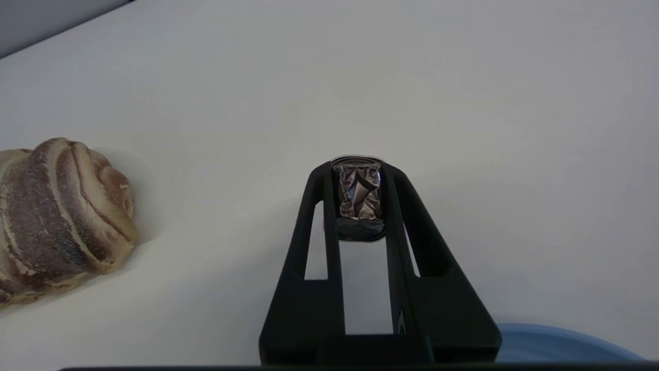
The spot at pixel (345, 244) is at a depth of 17 centimeters.
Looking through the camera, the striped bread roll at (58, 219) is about 14 centimeters away.
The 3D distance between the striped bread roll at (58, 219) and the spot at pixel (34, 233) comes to 1 centimeter.
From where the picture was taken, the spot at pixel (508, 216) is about 17 centimeters away.
